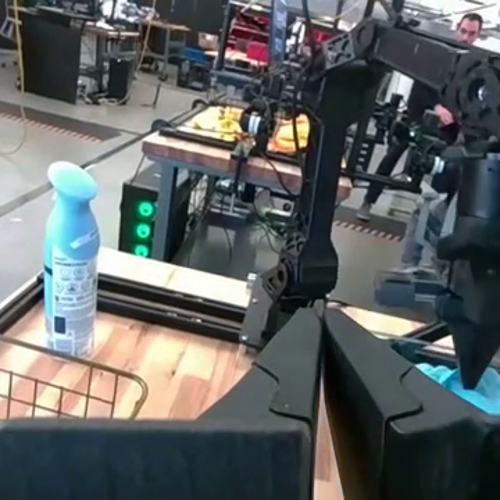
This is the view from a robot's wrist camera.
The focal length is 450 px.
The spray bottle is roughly 5.5 centimetres across.
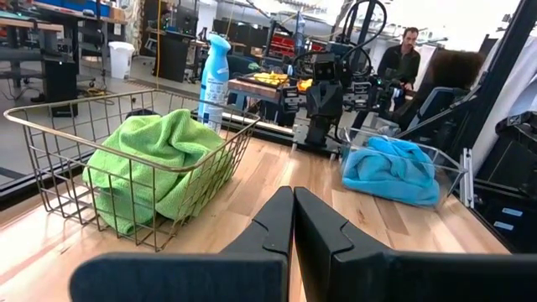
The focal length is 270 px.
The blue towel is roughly 18.5 centimetres across.
